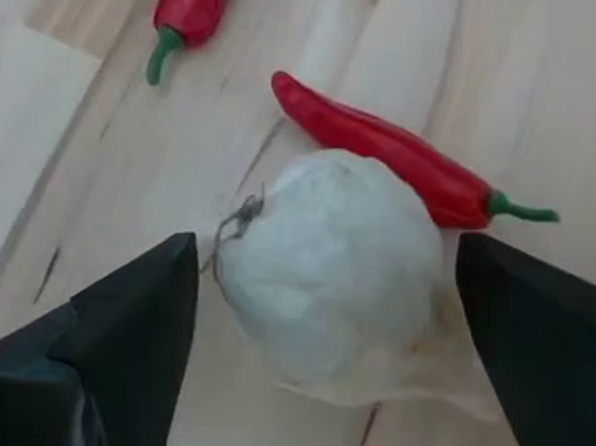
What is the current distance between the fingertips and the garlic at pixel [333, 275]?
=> 23 millimeters
